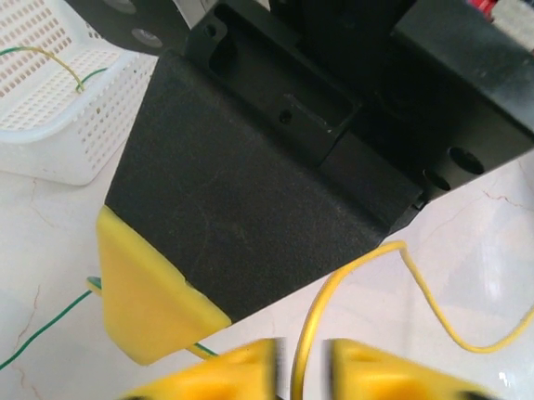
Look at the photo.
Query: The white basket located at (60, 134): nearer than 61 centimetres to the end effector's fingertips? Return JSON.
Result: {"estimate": true}
